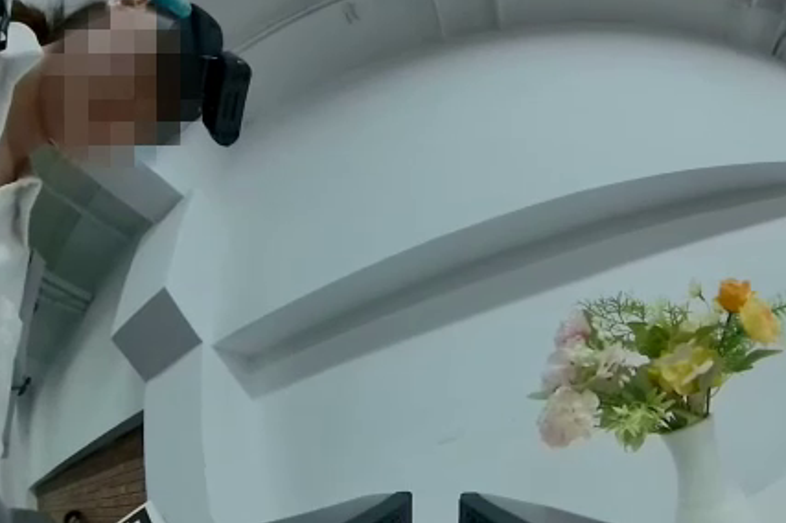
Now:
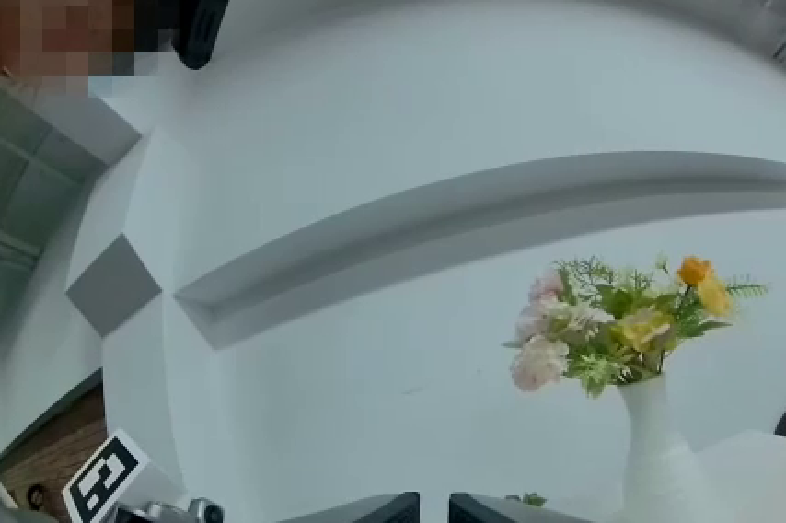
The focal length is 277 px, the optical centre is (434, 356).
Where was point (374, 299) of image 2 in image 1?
[405, 348]
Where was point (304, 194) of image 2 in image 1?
[334, 249]
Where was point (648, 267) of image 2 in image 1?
[683, 297]
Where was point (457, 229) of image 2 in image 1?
[484, 274]
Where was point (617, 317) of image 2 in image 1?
[653, 357]
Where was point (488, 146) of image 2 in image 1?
[507, 189]
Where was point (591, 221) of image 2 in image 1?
[621, 253]
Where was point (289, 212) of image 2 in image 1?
[320, 267]
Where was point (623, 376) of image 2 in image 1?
[666, 422]
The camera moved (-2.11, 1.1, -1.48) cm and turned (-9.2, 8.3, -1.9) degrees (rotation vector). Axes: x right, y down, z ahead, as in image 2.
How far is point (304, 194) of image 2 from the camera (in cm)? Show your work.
Match in image 1: (334, 249)
Lens distortion: too large to triangulate
Depth: about 60.3 cm
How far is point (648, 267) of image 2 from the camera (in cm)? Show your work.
Match in image 1: (683, 297)
Lens distortion: too large to triangulate
Depth: about 68.3 cm
